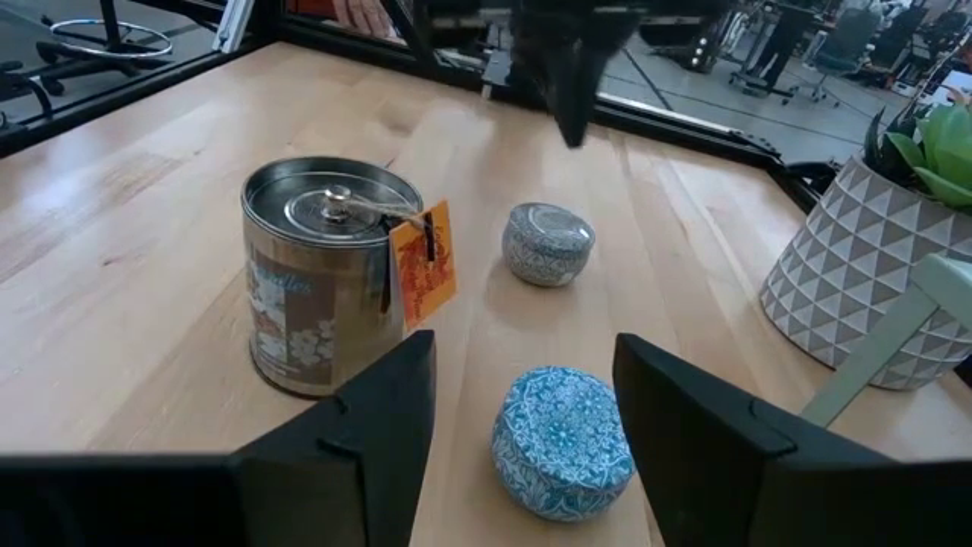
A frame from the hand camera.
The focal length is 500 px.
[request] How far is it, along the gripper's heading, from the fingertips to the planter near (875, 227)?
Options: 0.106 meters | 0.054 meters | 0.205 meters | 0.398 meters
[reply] 0.205 meters
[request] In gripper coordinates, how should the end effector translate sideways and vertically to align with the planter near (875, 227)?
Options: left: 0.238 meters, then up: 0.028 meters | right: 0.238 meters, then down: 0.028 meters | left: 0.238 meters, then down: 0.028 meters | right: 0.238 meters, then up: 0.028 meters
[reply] right: 0.238 meters, then down: 0.028 meters
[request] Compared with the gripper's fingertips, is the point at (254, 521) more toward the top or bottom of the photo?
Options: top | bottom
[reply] bottom
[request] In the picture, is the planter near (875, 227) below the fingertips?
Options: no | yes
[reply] no
